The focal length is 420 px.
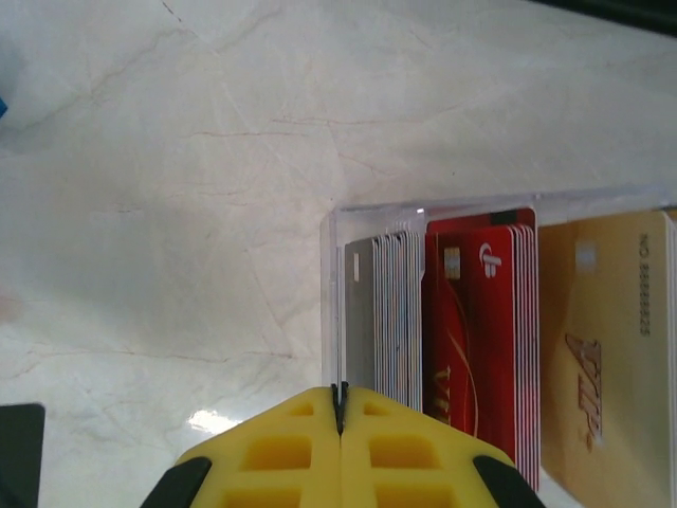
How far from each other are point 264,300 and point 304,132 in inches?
3.38

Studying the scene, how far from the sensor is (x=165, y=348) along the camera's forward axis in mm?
227

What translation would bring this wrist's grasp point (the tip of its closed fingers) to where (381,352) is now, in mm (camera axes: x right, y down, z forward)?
(14, -3, 45)

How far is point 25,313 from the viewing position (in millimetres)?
256

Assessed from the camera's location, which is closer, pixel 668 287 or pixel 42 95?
pixel 668 287

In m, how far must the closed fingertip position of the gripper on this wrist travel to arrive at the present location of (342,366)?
0.109

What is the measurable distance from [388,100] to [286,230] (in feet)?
0.260

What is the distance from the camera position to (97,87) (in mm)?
241

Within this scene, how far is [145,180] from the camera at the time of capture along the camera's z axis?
0.760ft

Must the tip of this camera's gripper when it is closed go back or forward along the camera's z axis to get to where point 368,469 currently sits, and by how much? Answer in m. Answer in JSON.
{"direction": "back", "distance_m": 0.033}

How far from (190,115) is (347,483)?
0.214 metres

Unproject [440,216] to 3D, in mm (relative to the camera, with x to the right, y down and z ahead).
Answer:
(48, -18, 188)

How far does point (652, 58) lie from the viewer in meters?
0.165

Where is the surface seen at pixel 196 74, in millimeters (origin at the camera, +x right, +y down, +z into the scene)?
(-74, -98, 223)

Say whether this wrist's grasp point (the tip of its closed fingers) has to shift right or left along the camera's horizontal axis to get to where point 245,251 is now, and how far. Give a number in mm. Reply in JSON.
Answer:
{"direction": "left", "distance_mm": 47}

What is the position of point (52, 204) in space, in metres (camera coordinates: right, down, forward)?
(-0.171, -0.031, 0.250)

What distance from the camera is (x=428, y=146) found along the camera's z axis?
0.189 m

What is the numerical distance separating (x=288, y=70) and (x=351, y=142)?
51mm

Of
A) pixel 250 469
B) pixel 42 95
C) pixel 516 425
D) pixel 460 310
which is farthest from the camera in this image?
pixel 42 95

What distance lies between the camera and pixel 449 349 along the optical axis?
0.483 feet

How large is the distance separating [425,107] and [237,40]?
106 mm

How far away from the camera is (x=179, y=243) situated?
22.5cm

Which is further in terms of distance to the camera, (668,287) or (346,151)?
(346,151)

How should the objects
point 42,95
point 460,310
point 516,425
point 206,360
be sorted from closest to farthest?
point 516,425 → point 460,310 → point 206,360 → point 42,95

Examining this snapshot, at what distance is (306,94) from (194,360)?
0.150 meters

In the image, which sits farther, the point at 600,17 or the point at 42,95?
the point at 42,95

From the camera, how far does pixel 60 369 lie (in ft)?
0.813
